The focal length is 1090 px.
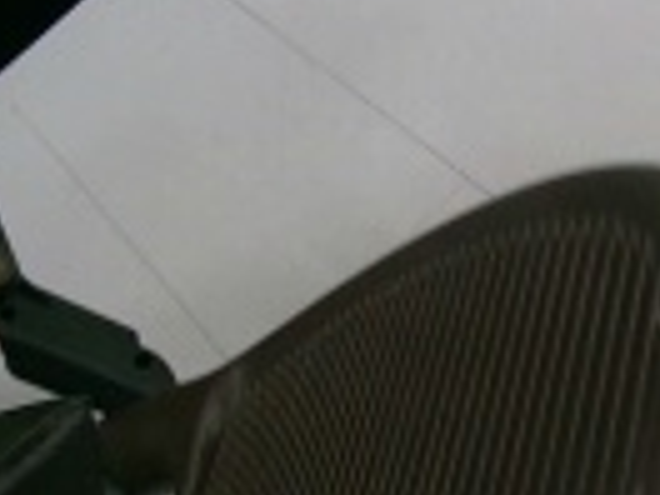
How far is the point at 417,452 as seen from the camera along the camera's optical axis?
0.375 feet

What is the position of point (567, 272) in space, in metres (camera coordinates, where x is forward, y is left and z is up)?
(0.105, -0.023, -0.002)

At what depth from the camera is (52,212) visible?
1.465 ft

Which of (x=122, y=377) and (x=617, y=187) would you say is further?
(x=122, y=377)

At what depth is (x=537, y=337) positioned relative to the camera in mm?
105

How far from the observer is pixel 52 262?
429mm

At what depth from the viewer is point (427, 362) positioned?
0.122m

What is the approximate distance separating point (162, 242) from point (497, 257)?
0.963ft

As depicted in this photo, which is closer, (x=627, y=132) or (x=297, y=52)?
(x=627, y=132)

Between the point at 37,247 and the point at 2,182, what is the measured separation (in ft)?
0.161

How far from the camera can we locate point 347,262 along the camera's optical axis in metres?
0.349

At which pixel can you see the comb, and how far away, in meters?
(487, 422), 0.106 meters

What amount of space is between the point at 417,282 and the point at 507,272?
2.0 cm

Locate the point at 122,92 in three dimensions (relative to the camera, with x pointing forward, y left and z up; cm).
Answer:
(46.9, 7.9, 6.0)

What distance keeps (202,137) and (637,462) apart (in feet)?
1.158

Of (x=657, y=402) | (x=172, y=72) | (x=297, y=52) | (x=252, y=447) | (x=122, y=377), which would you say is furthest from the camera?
(x=172, y=72)

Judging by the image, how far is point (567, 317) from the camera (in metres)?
0.102

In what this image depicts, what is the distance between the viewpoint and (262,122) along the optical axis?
412 millimetres
